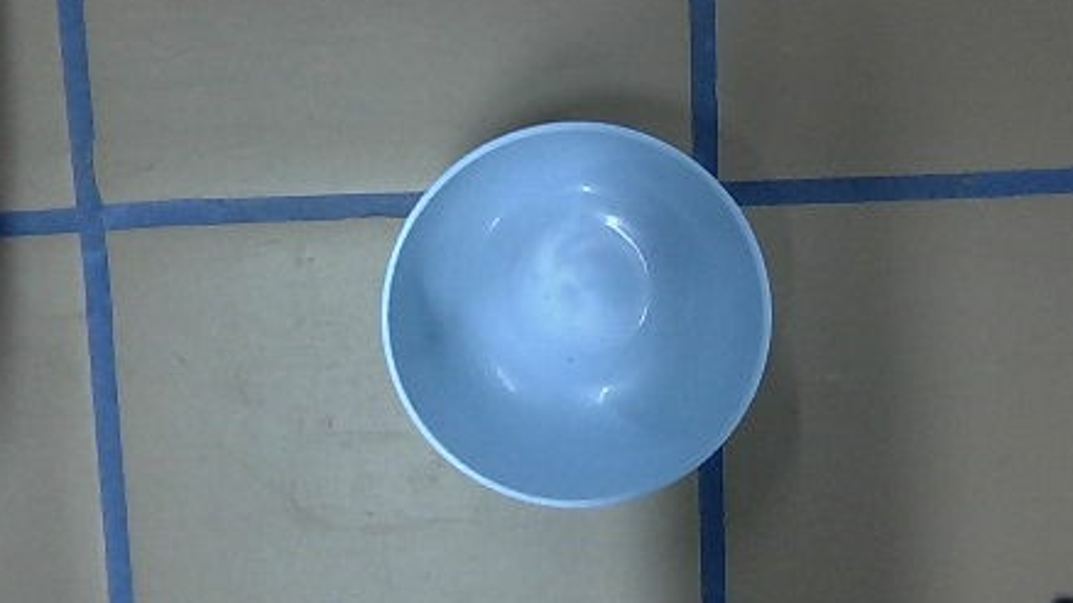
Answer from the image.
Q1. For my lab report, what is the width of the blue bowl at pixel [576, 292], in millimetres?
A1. My estimate is 142 millimetres.

